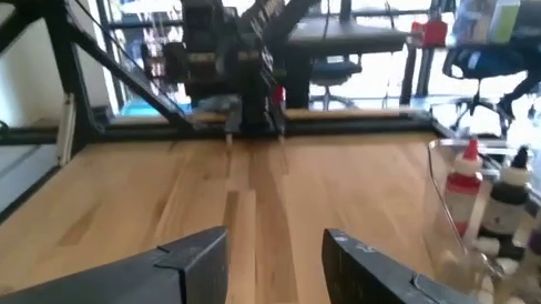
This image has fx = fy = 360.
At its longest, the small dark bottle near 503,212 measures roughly 10.2 cm.
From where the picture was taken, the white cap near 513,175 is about 36.7 cm away.
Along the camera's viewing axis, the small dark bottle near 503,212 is 38.0 cm out.
